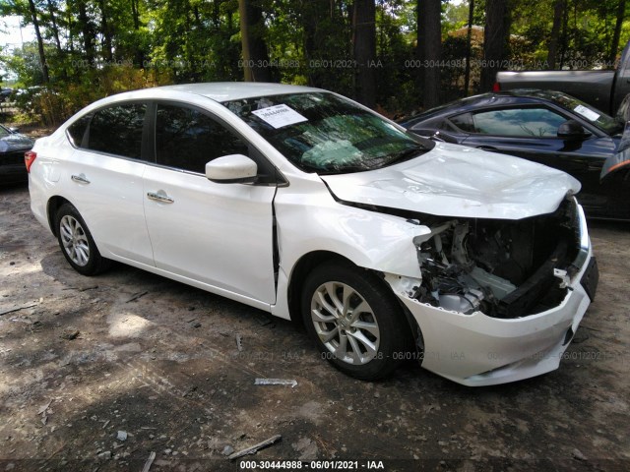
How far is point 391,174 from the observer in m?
3.24

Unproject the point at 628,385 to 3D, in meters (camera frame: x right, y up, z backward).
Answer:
(1.77, -0.85, -2.94)

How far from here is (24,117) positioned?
1805 cm

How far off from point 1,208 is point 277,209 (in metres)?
6.28

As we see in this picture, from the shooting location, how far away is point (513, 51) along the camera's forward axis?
14.8 m

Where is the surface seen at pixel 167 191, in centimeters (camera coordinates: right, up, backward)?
(-106, 32, -377)

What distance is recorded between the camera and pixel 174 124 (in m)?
3.87

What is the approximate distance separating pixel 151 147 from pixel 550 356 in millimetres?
3083

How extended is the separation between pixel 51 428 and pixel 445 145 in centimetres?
331

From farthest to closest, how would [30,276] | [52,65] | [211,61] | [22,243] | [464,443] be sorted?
[52,65], [211,61], [22,243], [30,276], [464,443]

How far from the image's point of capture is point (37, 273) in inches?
200

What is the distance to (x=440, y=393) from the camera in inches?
117

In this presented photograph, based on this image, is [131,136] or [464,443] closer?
[464,443]

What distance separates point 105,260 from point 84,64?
1599 cm

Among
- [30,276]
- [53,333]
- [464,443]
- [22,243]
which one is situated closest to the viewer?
[464,443]

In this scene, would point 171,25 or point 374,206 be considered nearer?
point 374,206

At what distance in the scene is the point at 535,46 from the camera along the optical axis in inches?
580

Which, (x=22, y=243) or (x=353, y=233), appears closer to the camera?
(x=353, y=233)

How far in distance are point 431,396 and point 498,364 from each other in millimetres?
470

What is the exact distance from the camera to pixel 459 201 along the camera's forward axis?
9.14 ft

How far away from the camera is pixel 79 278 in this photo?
491 centimetres

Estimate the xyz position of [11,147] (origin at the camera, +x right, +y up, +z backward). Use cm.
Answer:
(-508, 147, -874)

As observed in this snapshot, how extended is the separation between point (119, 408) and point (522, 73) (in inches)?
285
